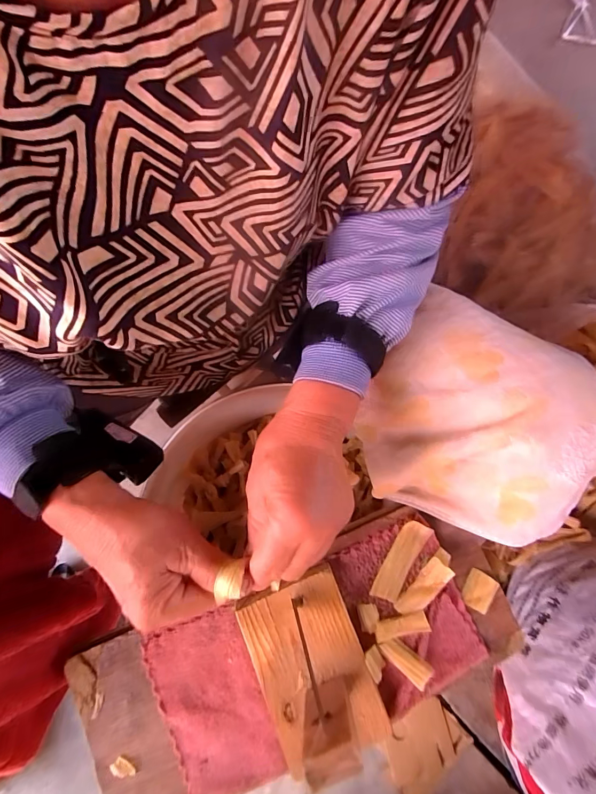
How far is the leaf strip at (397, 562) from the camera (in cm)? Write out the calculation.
Endpoints: (420, 523), (380, 599)
Real size ≈ 7.9 cm
Size in pixels = √((420 − 380)² + (599 − 523)²) = 86 px
Focal length ≈ 390 px
Depth = focal length × real size / size in pixels = 390 × 7.9 / 86 = 35.8 cm
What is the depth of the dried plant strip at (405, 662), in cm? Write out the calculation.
Endpoints: (379, 644), (425, 688)
Real size ≈ 5.6 cm
Size in pixels = √((425 − 379)² + (688 − 644)²) = 64 px
Depth = focal length × real size / size in pixels = 390 × 5.6 / 64 = 34.1 cm
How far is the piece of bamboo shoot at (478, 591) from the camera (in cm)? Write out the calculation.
Endpoints: (487, 574), (470, 609)
Real size ≈ 3.6 cm
Size in pixels = √((487 − 470)² + (609 − 574)²) = 39 px
Depth = focal length × real size / size in pixels = 390 × 3.6 / 39 = 36.0 cm
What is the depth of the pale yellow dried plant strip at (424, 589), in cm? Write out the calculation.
Endpoints: (445, 564), (401, 615)
Real size ≈ 6.1 cm
Size in pixels = √((445 − 401)² + (615 − 564)²) = 67 px
Depth = focal length × real size / size in pixels = 390 × 6.1 / 67 = 35.5 cm
